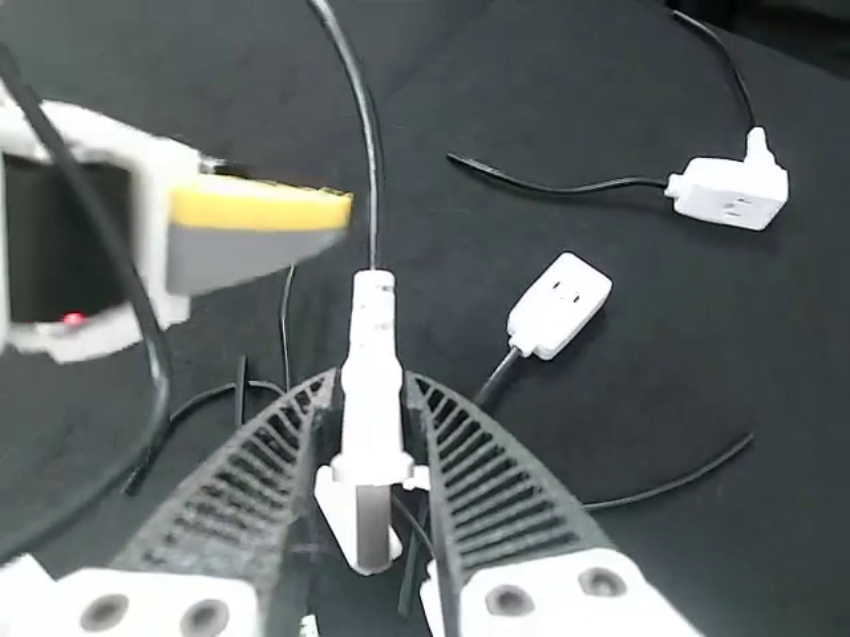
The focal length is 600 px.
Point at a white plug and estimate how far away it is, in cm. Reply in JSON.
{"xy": [719, 191], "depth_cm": 32.1}
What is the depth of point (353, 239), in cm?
34.4
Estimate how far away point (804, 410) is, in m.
0.281
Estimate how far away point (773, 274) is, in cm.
31.6
